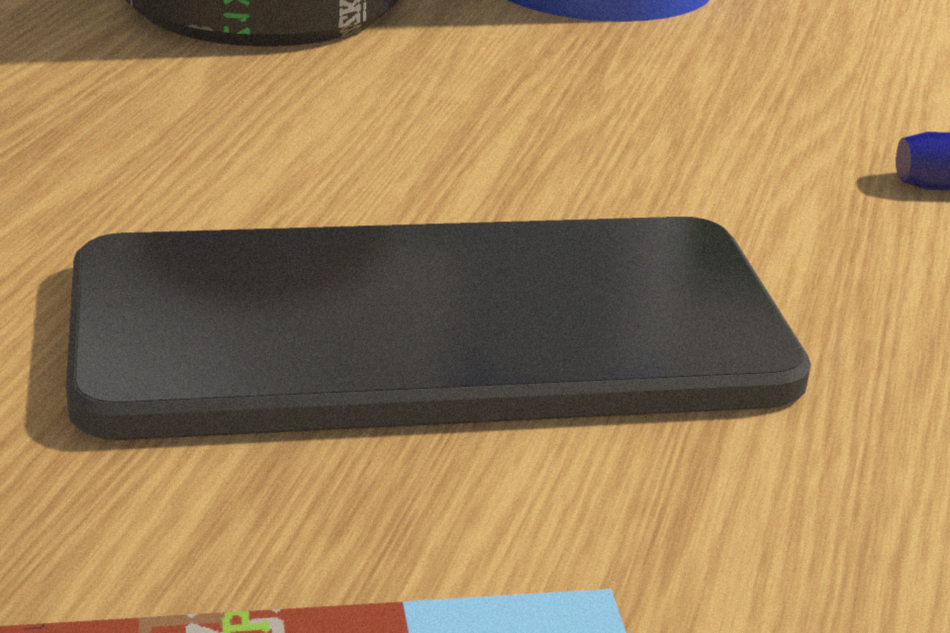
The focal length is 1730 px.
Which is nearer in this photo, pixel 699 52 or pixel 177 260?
pixel 177 260

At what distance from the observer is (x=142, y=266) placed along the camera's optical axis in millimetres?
358

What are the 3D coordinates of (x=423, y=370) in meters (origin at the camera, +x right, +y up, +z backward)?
(-0.010, -0.010, -0.330)

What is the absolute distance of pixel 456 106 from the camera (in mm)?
459

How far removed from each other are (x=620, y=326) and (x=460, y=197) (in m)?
0.079

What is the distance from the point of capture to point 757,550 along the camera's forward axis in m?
0.301

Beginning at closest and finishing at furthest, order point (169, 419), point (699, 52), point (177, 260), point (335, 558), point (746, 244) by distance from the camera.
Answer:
point (335, 558)
point (169, 419)
point (177, 260)
point (746, 244)
point (699, 52)

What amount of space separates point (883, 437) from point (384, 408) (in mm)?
97

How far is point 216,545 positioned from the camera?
0.293 m

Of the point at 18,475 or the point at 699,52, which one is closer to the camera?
the point at 18,475

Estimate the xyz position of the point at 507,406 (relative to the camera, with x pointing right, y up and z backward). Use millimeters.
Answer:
(6, -17, -327)

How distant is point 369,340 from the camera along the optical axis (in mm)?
338

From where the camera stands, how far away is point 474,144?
439 mm

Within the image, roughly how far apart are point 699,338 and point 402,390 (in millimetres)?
63

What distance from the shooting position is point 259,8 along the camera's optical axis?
47.6cm

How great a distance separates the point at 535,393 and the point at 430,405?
0.020 m

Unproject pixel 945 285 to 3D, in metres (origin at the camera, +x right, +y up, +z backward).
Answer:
(0.106, 0.007, -0.388)

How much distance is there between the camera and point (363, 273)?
1.185ft

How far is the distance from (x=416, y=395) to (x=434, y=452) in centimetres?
1.1

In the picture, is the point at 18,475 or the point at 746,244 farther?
the point at 746,244

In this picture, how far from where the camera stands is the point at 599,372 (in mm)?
333

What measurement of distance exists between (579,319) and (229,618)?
0.120 metres

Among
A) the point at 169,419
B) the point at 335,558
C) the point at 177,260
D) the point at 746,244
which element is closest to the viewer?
the point at 335,558
